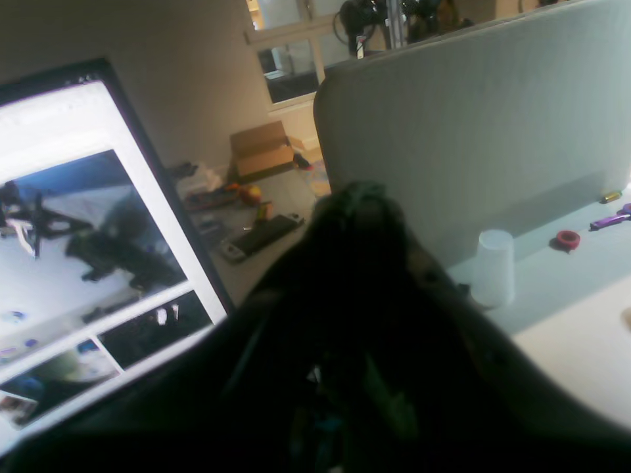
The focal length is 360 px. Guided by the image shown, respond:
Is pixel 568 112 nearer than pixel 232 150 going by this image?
Yes

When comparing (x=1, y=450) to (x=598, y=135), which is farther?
(x=598, y=135)

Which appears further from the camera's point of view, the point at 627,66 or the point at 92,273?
the point at 627,66

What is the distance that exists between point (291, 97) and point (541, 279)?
3158mm

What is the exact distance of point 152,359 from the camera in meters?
0.49

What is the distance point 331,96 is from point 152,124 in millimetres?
2811

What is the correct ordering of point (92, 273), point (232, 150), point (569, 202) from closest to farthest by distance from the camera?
point (92, 273) → point (569, 202) → point (232, 150)

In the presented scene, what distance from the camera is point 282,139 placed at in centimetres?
332.6

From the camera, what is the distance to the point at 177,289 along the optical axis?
0.47 metres

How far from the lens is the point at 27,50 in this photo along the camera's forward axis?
2.53 metres

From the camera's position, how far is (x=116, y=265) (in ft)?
1.44

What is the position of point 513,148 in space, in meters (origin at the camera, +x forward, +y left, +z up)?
(0.650, -0.384, 0.171)

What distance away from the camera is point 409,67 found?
1.724 ft

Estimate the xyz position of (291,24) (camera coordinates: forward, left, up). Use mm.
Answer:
(3165, 194, 1840)

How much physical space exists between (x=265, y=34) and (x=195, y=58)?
2.142 feet

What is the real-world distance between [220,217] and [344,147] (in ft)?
2.46

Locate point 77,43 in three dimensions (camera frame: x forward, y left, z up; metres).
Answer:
(2.597, 1.562, 1.284)

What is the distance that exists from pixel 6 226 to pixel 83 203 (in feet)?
0.24

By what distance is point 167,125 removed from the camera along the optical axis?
299.1 cm

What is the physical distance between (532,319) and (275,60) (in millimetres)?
3237

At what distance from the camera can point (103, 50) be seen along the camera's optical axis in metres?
2.65

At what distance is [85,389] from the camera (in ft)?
1.53

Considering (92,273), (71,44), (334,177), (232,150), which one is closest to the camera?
(92,273)
